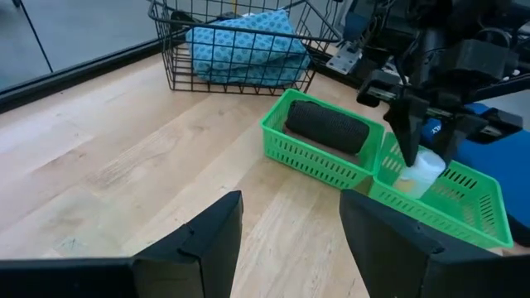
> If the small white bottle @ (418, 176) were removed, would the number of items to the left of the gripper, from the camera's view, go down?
No
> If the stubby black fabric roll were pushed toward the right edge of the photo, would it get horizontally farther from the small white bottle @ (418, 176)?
No
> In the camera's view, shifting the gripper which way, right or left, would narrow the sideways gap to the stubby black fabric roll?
Right
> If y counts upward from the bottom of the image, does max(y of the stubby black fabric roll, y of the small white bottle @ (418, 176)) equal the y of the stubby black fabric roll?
Yes
